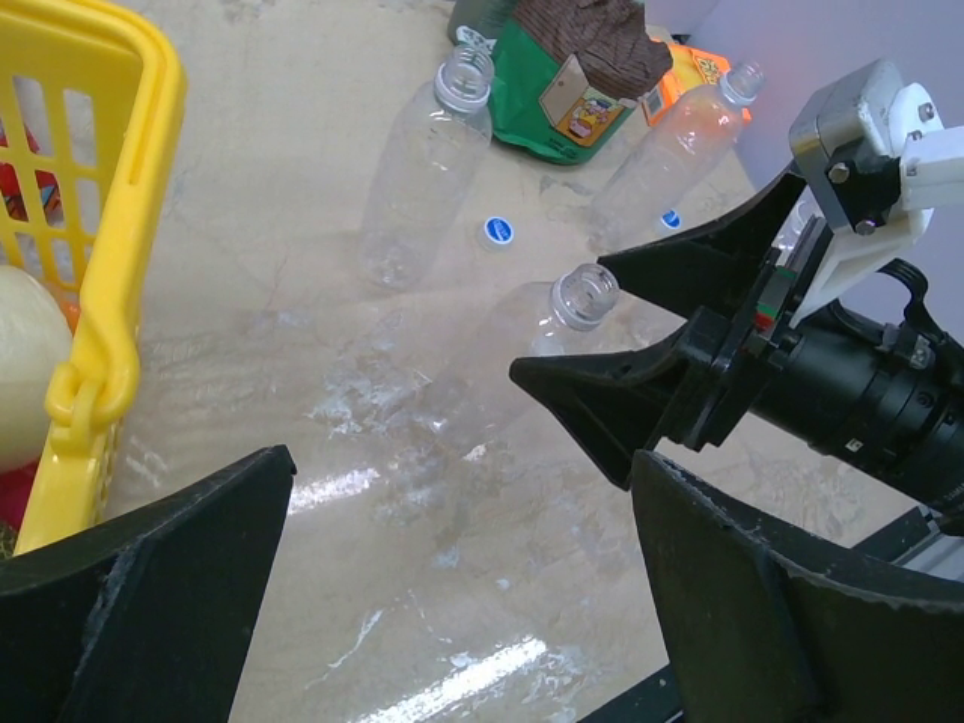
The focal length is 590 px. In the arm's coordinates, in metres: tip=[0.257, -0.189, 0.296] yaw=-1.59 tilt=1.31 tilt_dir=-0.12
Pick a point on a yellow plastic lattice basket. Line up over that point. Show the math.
Yellow plastic lattice basket: pixel (92, 51)
Where the gripper would land: (312, 575)
Offset right in the picture ≈ -0.126 m
Offset up in the picture ≈ 0.149 m
Picture right, in the arm's axes = (cos(yaw), sin(yaw)) = (cos(-1.59), sin(-1.59)) = (-0.019, -1.000)
Picture up, in the arm's axes = (-sin(yaw), cos(yaw)) = (1.000, -0.019)
Move = offset right * picture right + offset up * picture up = -0.126 * (-0.019, -1.000) + 0.149 * (1.000, -0.019) = (0.151, 0.123) m
Goal = tip + move = (0.257, -0.189) + (0.151, 0.123) = (0.408, -0.066) m
Length of the move = sqrt(0.151^2 + 0.123^2) = 0.195 m
Lined up before moving (within 0.02 m)? 0.195 >= 0.02, so no
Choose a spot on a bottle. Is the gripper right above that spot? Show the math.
Bottle: pixel (440, 136)
Where the gripper would land: (312, 575)
Offset right in the picture ≈ 0.022 m
Offset up in the picture ≈ 0.229 m
Picture right, in the arm's axes = (cos(yaw), sin(yaw)) = (cos(-1.59), sin(-1.59)) = (-0.019, -1.000)
Picture up, in the arm's axes = (-sin(yaw), cos(yaw)) = (1.000, -0.019)
Move = offset right * picture right + offset up * picture up = 0.022 * (-0.019, -1.000) + 0.229 * (1.000, -0.019) = (0.229, -0.026) m
Goal = tip + move = (0.257, -0.189) + (0.229, -0.026) = (0.486, -0.215) m
Length of the move = sqrt(0.229^2 + (-0.026)^2) = 0.230 m
Lined up (within 0.02 m)? 0.230 >= 0.02, so no
